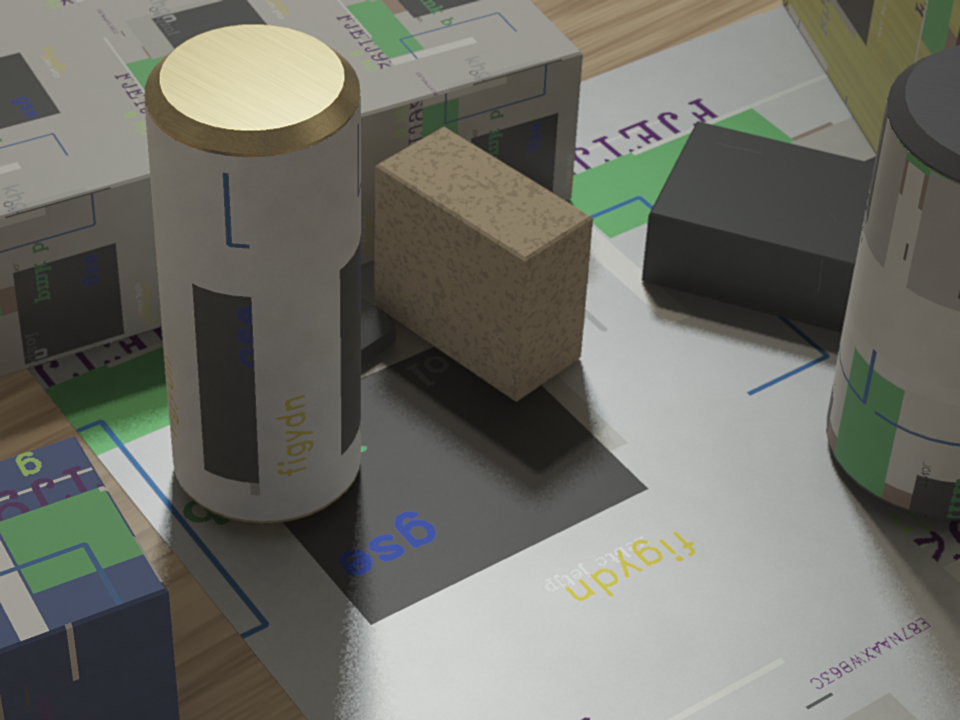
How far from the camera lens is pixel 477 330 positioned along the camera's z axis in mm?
659

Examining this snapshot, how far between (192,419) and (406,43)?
16.0 cm

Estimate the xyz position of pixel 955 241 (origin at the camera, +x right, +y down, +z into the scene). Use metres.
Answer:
(0.120, -0.030, 0.566)

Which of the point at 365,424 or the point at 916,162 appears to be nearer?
the point at 916,162

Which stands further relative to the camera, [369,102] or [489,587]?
[369,102]

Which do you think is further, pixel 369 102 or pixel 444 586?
pixel 369 102

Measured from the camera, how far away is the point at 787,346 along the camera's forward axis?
27.00 inches

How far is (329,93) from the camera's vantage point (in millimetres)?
546

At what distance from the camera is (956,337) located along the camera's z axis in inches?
23.02

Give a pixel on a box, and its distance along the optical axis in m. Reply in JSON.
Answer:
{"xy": [481, 261], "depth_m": 0.641}

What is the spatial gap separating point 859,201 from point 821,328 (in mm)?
41

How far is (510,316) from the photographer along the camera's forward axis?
25.34 inches

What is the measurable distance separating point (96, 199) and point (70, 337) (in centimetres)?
4.9

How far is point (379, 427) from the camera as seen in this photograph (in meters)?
0.653

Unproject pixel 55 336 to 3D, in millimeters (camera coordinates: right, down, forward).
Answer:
(-125, -7, 663)

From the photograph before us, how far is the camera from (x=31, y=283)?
64.6 cm

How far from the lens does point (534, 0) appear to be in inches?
32.50

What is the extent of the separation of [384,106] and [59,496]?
18.8 cm
